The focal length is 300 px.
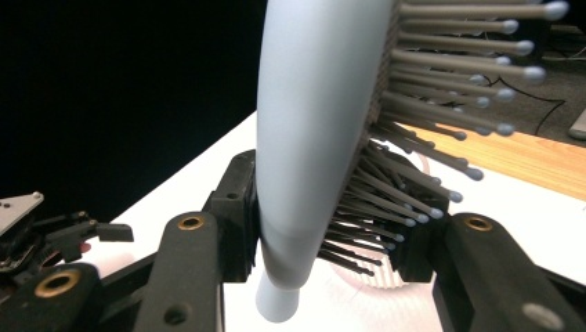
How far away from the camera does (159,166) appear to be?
1159 millimetres

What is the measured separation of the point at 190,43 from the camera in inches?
43.19

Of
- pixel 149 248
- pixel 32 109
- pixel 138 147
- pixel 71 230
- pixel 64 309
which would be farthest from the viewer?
pixel 138 147

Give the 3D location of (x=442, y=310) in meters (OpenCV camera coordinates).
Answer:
(0.036, 0.035, 0.071)

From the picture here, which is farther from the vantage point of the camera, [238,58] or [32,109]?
[238,58]

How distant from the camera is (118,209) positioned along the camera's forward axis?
1.10 metres

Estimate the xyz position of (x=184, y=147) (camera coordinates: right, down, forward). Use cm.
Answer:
(-43.3, -7.4, 120.6)

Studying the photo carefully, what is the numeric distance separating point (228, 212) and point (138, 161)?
116.4 centimetres

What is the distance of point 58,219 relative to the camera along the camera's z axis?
337mm

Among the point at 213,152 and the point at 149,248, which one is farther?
the point at 213,152

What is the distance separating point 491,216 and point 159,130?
3.570ft

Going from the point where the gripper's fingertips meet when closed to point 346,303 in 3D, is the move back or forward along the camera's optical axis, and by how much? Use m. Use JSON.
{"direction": "forward", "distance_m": 0.188}

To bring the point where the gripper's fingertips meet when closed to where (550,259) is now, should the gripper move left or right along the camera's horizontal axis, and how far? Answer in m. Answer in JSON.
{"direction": "right", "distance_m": 0.225}

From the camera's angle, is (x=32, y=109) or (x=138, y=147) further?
(x=138, y=147)

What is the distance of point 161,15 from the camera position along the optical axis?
100.8 centimetres

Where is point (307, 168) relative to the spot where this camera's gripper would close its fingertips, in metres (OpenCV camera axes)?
(-0.006, -0.006, -0.051)

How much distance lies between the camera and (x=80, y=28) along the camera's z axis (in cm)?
88.7

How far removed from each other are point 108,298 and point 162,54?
1.15m

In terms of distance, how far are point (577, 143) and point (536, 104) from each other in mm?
254

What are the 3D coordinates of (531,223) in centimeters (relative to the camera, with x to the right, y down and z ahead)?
(23.8, 5.8, 29.7)

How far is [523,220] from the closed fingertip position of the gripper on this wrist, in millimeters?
298

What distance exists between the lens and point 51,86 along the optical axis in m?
0.89

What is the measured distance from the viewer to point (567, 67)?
1374mm

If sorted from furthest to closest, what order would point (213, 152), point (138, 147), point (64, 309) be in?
1. point (138, 147)
2. point (213, 152)
3. point (64, 309)

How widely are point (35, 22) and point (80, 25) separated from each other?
0.341 ft

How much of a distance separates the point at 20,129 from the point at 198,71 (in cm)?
57.4

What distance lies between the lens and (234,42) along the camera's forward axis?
1210 mm
